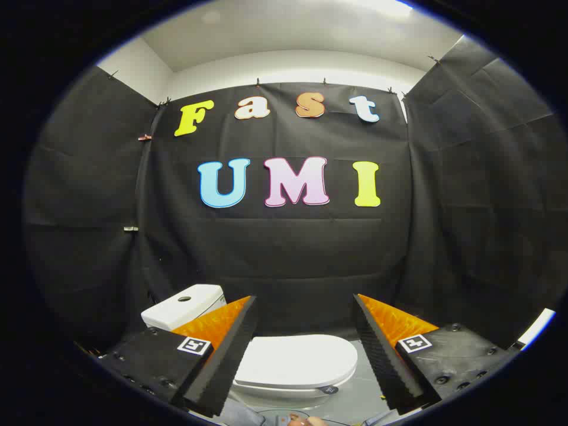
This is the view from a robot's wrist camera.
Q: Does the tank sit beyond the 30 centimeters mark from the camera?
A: Yep
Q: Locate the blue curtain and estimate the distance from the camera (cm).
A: Not found
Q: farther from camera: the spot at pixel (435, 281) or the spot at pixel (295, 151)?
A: The spot at pixel (295, 151)
